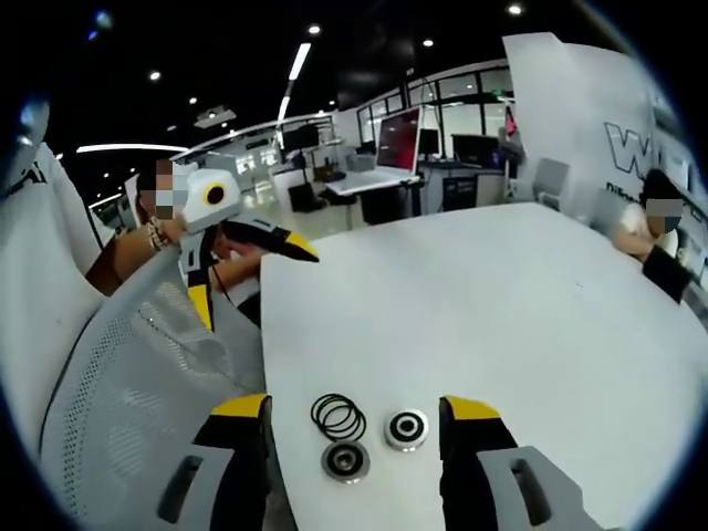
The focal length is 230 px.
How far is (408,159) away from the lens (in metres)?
0.657

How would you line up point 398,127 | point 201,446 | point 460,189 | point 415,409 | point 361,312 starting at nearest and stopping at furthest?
point 201,446
point 415,409
point 361,312
point 398,127
point 460,189

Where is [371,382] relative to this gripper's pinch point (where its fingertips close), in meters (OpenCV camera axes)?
(0.013, 0.051, 0.122)

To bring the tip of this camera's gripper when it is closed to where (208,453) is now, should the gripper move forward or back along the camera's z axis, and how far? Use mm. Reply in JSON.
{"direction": "back", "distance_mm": 76}

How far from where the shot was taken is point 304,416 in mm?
216

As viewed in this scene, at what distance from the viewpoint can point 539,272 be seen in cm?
38.0

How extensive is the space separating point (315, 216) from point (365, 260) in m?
3.255

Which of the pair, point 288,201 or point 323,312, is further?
point 288,201

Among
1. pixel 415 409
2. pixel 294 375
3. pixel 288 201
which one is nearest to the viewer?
pixel 415 409

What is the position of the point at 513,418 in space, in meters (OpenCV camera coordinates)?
(0.165, 0.143, 0.173)

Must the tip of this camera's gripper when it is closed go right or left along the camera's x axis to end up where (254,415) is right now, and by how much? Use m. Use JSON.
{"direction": "left", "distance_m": 0.046}

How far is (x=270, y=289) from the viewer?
43.6 cm

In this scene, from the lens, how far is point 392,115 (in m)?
0.714

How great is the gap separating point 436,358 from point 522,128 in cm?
259.4

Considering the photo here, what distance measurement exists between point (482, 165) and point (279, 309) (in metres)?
2.604

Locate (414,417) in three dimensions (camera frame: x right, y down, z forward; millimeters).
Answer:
(54, 125, 186)

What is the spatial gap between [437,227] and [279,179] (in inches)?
136.44

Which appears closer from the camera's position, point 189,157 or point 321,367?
point 321,367

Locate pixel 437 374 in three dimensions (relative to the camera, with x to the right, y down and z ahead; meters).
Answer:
(0.093, 0.106, 0.243)

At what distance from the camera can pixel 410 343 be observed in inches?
11.36

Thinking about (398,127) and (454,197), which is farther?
(454,197)

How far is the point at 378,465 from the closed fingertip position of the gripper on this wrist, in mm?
113

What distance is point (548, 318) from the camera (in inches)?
10.90

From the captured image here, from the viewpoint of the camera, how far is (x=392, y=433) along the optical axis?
0.583ft

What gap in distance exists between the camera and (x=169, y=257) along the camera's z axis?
9.07 inches

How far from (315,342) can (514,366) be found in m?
0.265

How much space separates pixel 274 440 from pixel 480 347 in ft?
0.873
